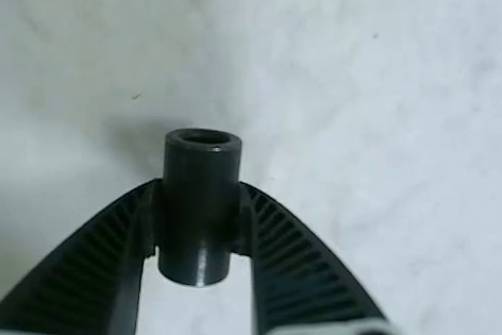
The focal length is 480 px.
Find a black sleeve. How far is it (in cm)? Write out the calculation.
Position in the image: (201, 160)
Endpoints: (203, 129), (203, 286)
Size in pixels = 286 − 129 = 157 px
True size ≈ 4.1 cm
Depth = focal length × true size ÷ size in pixels = 480 × 4.1 ÷ 157 = 12.5 cm
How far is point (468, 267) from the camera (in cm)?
15.6
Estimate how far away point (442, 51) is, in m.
0.131
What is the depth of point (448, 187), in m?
0.145
